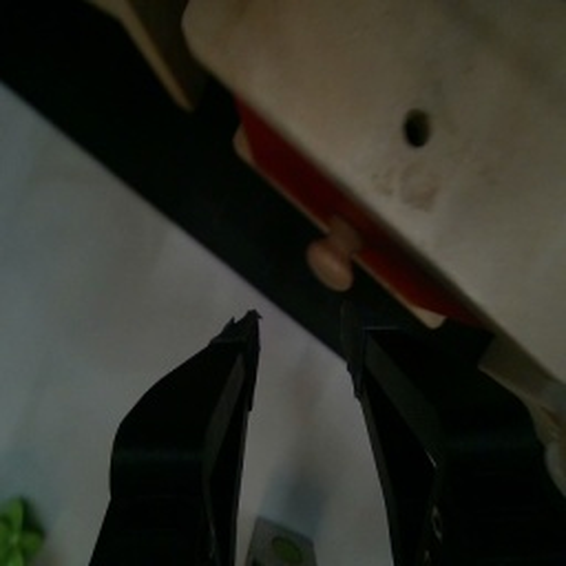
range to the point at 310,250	17 centimetres
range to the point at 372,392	12 centimetres
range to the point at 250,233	21 centimetres
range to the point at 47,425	21 centimetres
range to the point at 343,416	22 centimetres
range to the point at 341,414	22 centimetres
